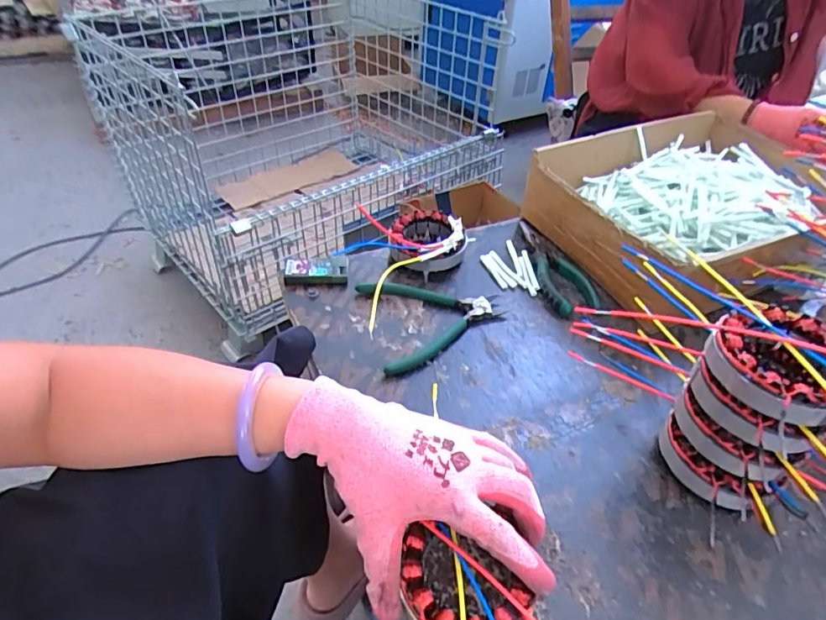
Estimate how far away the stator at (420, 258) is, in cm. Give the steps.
Opposite edges: (370, 213), (370, 335)
Physical size across the view ≈ 13.6 cm
Size in pixels = 335 − 213 = 122 px
Focal length ≈ 520 px
Depth = focal length × physical size ÷ size in pixels = 520 × 13.6 ÷ 122 = 58.0 cm
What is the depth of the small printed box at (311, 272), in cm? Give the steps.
Opposite edges: (283, 270), (348, 270)
Physical size across the view ≈ 7.0 cm
Size in pixels = 348 − 283 = 65 px
Depth = focal length × physical size ÷ size in pixels = 520 × 7.0 ÷ 65 = 56.0 cm
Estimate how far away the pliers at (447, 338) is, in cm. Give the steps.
Opposite edges: (356, 287), (500, 316)
Physical size across the view ≈ 14.7 cm
Size in pixels = √((500 − 356)² + (316 − 287)²) = 147 px
Depth = focal length × physical size ÷ size in pixels = 520 × 14.7 ÷ 147 = 52.0 cm
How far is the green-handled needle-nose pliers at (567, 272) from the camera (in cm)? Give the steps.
Opposite edges: (520, 220), (599, 308)
Physical size across the view ≈ 13.4 cm
Size in pixels = √((599 − 520)² + (308 − 220)²) = 118 px
Depth = focal length × physical size ÷ size in pixels = 520 × 13.4 ÷ 118 = 59.1 cm
